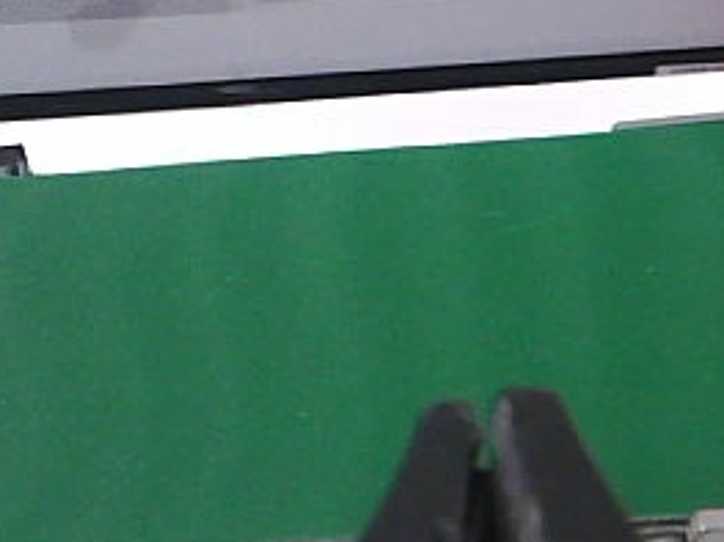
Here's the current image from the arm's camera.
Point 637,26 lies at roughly twenty-two inches from the camera.
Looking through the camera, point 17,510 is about eleven inches away.
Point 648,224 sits thirteen inches from the camera.
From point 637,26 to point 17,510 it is fourteen inches.
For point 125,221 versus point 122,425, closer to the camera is point 122,425.
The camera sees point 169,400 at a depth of twelve inches.
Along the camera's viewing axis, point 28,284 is fourteen inches out.
